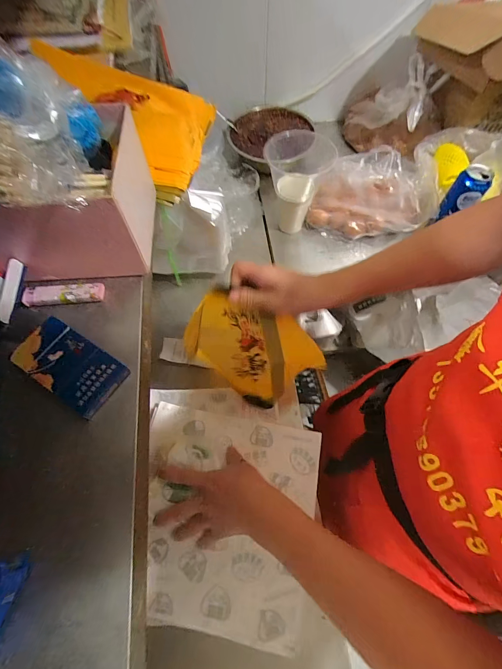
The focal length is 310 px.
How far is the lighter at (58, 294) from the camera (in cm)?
32.7
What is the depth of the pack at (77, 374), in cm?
29.1
